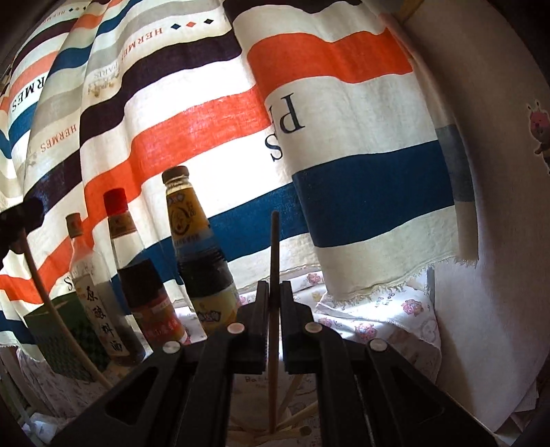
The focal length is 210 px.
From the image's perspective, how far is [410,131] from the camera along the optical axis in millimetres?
149

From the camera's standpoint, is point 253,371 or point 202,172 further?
point 202,172

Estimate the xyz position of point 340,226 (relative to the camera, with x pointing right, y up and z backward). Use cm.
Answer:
(5.1, 0.5, -15.6)

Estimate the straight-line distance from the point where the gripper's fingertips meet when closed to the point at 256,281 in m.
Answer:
0.16

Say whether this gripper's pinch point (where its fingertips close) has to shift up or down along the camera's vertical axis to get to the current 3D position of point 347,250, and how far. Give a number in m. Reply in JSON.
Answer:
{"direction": "up", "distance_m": 0.022}

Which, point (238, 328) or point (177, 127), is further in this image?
point (177, 127)

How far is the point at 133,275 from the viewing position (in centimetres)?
22.3

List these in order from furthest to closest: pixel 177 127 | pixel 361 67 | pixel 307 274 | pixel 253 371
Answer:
pixel 307 274 → pixel 177 127 → pixel 361 67 → pixel 253 371

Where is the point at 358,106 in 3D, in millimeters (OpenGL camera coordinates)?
(74, 110, -151)

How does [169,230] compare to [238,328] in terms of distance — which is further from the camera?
[169,230]

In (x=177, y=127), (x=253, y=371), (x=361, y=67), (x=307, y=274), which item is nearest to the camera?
(x=253, y=371)

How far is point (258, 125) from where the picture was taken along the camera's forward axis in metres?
0.24

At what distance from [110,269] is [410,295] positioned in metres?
0.44

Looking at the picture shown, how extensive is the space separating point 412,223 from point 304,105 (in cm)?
13.8

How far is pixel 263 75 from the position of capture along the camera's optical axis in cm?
15.3

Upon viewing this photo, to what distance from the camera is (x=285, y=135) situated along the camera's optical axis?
160 millimetres

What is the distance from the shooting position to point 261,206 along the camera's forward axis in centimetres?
26.0

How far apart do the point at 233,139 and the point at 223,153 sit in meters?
0.02

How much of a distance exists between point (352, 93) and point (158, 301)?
32.1 cm

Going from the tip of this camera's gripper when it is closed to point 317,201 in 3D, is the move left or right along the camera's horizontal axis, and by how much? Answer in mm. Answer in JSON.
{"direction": "right", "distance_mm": 33}

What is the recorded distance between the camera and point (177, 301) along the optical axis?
1.014ft

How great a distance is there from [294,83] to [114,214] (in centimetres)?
25.7

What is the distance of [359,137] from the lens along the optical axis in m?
0.15

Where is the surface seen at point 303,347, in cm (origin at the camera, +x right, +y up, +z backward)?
(1.2, -4.4, -7.1)

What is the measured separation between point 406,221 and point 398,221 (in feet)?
0.04

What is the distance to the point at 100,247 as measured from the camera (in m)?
0.24

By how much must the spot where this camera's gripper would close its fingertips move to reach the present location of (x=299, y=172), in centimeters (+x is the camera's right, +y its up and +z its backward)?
(2.0, 8.4, -3.4)
